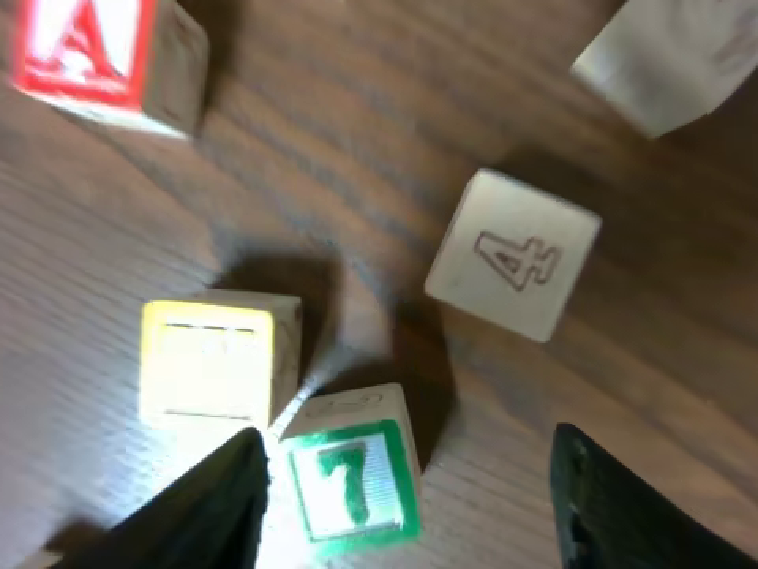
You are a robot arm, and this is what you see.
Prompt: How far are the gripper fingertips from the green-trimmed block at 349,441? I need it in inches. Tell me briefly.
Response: Roughly 1.0 inches.

